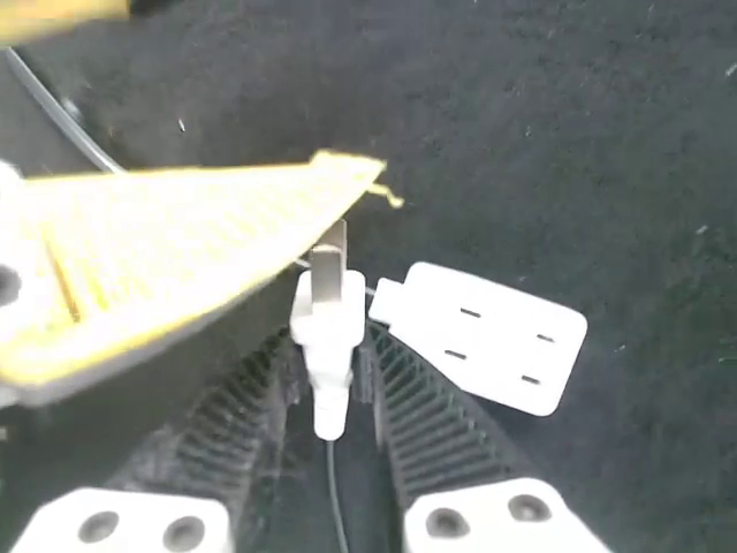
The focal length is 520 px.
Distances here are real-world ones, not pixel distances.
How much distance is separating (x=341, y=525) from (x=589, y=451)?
0.08 m

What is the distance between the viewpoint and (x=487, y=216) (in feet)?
0.51

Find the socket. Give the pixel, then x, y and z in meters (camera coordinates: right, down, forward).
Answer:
[484,336], at (0.032, 0.018, 0.137)

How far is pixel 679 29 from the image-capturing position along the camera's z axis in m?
0.15

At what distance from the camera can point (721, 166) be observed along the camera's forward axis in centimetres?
15.2

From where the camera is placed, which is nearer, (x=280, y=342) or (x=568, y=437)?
(x=280, y=342)

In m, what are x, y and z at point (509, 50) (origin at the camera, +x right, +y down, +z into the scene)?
(0.042, -0.062, 0.150)

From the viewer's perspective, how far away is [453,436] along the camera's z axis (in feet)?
0.30

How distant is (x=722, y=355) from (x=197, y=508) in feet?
0.51

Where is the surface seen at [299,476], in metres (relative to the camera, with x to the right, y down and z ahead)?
(-0.019, 0.064, 0.163)

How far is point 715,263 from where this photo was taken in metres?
0.15

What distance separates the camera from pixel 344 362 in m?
0.12

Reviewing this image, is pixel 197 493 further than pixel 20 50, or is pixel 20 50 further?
pixel 20 50

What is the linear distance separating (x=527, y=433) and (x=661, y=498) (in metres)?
0.05

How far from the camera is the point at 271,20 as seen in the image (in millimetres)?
149

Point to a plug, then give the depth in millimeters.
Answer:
(328,302), 114 millimeters

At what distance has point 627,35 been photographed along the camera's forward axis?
0.15 meters

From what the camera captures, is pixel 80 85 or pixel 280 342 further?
pixel 80 85

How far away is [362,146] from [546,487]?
10.5 cm
